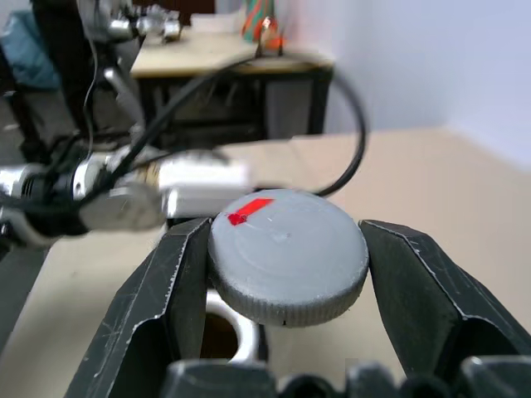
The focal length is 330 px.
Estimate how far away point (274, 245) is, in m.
0.095
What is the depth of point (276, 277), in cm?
8.6
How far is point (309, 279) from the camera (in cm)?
8.5
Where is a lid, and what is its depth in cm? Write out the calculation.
Position in the image: (286, 256)
Edge pixels: (209, 258), (368, 258)
Size in pixels = 368 - 209 = 159 px
Physical size ≈ 4.5 cm
Distance = focal length × physical size / size in pixels = 330 × 4.5 / 159 = 9.3 cm
